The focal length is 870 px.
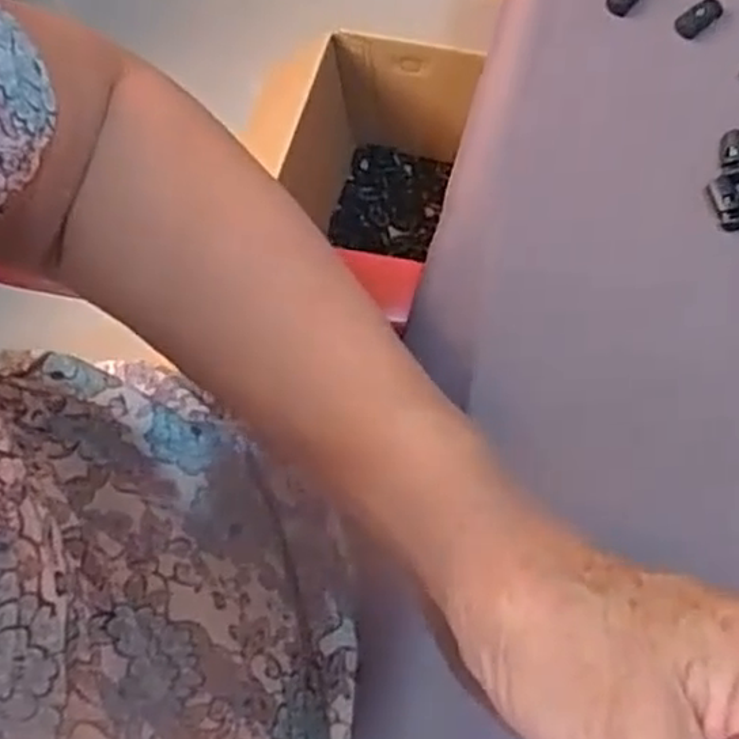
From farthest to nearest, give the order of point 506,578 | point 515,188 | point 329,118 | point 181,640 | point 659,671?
point 329,118
point 515,188
point 181,640
point 506,578
point 659,671

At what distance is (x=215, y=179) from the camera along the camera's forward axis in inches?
12.04

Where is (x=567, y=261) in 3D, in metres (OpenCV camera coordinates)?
(0.094, -0.051, 0.404)

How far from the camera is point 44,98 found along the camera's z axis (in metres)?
0.270

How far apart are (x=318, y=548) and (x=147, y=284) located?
0.391ft

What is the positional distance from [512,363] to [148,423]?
0.192 metres

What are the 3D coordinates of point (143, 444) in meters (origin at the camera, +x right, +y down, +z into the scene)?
(-0.087, 0.029, 0.352)

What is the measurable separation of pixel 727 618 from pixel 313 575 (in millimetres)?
173

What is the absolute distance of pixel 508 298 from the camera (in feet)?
1.403

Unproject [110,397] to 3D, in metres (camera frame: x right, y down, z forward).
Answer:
(-0.105, 0.011, 0.372)

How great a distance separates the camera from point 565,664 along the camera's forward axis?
0.664 feet

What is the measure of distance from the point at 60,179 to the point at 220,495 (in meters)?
0.127

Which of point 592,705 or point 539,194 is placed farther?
point 539,194

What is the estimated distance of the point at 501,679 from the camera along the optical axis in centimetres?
21.2

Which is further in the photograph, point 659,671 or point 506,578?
point 506,578

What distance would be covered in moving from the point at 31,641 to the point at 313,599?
0.133m

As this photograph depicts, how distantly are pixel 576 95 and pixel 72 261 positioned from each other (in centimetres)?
21.4

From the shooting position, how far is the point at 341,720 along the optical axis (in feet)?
0.999

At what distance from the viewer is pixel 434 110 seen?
87.7cm

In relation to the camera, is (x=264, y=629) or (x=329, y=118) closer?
(x=264, y=629)

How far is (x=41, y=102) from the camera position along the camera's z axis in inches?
10.58

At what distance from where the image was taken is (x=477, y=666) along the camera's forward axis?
0.218 metres

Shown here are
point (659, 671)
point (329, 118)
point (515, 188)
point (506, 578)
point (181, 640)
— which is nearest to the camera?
point (659, 671)
